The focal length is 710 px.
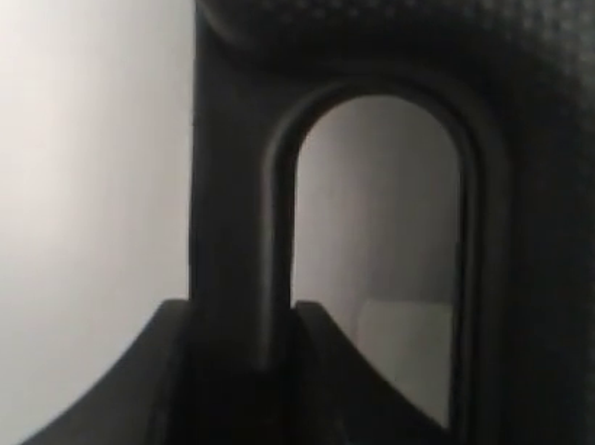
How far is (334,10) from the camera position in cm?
7.6

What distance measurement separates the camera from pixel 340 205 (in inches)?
5.67

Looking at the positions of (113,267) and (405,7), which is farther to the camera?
(113,267)

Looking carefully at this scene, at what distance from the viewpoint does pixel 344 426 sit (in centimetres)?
7.9

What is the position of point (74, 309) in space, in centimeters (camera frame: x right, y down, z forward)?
(-4.9, 1.9, 15.6)

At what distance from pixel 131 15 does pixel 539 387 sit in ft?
0.36

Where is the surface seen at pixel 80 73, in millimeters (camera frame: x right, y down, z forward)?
(-47, -33, 151)

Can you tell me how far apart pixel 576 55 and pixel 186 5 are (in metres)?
0.09

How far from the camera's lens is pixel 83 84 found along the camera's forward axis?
0.15 meters

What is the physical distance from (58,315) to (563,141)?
0.384 feet

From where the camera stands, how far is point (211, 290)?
3.83 inches

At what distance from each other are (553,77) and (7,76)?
12.2 cm

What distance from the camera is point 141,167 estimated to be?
0.494 ft

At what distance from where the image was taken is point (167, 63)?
0.15 metres

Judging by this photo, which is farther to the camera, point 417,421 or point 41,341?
point 41,341

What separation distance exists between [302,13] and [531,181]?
3.1 cm

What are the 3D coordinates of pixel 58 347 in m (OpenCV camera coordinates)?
(-0.054, 0.028, 0.158)

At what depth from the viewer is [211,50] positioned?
92 mm

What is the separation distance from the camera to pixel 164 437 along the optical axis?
77 millimetres

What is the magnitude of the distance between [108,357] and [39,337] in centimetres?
1.7
